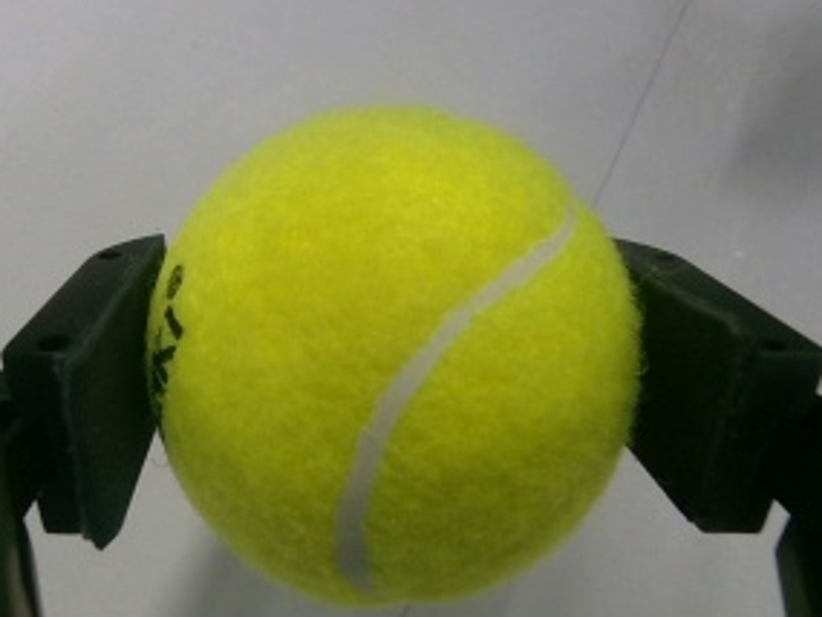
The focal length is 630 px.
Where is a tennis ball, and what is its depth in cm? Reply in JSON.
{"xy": [393, 324], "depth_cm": 5.4}
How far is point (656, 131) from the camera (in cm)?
21.1
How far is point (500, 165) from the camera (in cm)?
6.2
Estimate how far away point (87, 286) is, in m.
0.089
